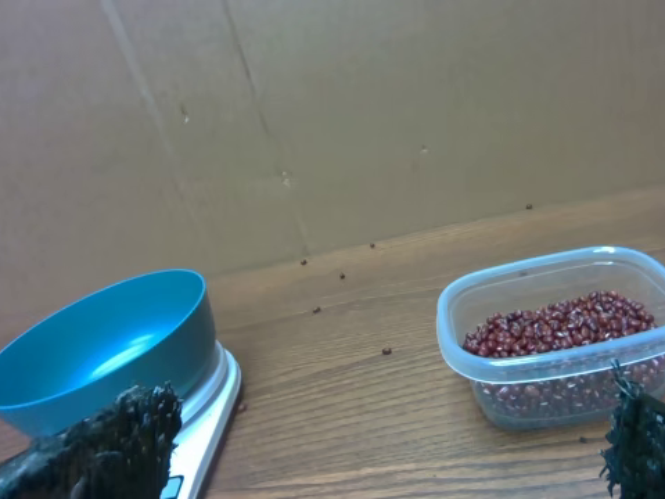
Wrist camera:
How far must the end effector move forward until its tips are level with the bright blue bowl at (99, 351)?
262 mm.
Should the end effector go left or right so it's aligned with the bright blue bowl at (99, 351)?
Left.
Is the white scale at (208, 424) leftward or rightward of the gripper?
Left.
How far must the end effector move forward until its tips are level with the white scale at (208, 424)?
184 mm.
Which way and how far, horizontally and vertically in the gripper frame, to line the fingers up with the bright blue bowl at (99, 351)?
Left 280 mm / down 188 mm.
